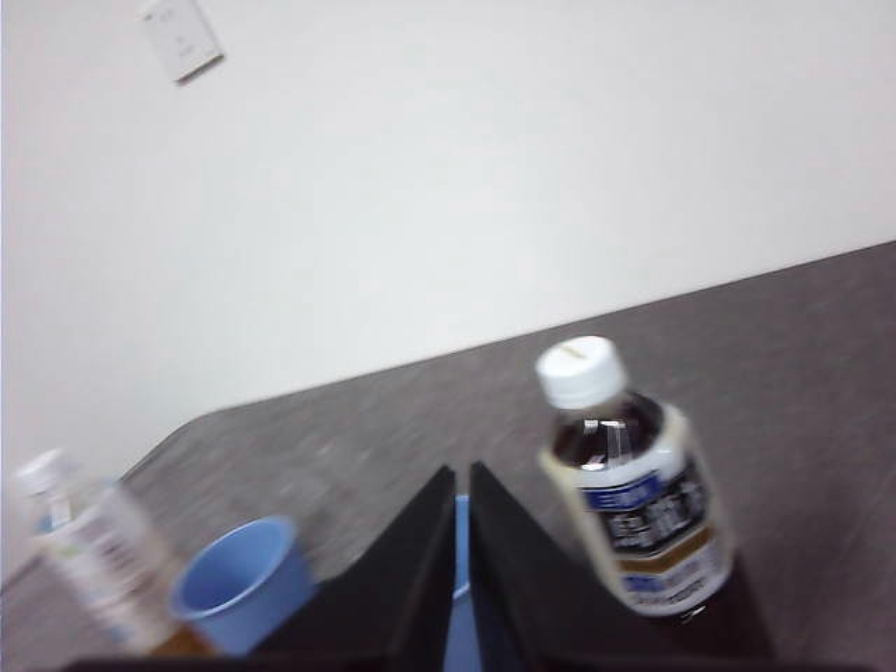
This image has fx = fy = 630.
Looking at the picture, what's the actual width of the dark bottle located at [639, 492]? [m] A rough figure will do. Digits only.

0.06

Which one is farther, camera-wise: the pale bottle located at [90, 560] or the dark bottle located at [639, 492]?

pale bottle

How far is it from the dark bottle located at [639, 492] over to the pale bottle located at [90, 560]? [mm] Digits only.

380

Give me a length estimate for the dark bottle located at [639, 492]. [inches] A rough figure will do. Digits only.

5

